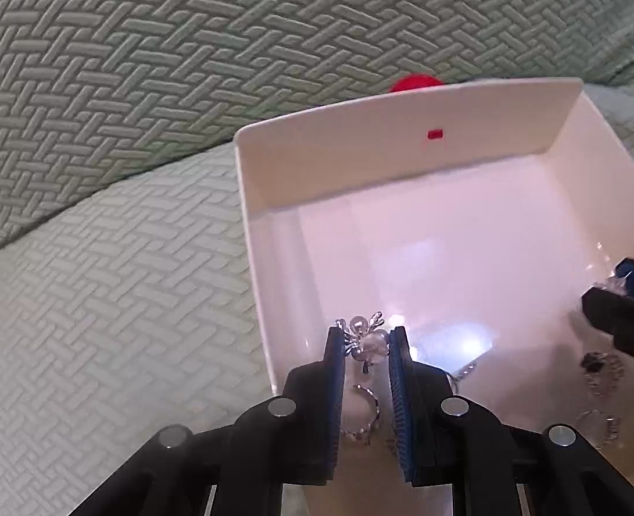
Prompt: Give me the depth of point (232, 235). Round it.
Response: 0.17 m, roughly.

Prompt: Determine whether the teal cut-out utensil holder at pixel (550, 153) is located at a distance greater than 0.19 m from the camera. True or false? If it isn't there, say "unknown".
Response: unknown

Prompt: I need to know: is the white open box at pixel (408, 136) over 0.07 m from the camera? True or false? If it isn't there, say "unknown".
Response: True.

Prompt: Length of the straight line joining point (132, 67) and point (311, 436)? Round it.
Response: 0.19 m

